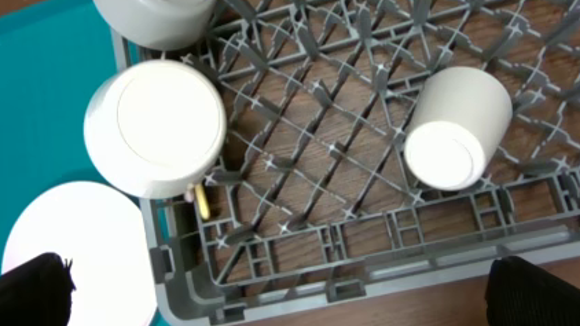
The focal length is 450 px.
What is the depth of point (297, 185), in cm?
44.0
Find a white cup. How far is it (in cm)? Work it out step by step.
Pixel: (463, 112)
Endpoints: (415, 108), (495, 148)
Apparent span = √((495 - 415)² + (148 - 108)²) = 89 px
Actual span ≈ 6.2 cm
Distance from the camera = focal length × actual span / apparent span = 450 × 6.2 / 89 = 31.3 cm
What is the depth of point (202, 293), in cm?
40.1
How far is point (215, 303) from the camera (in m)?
0.387
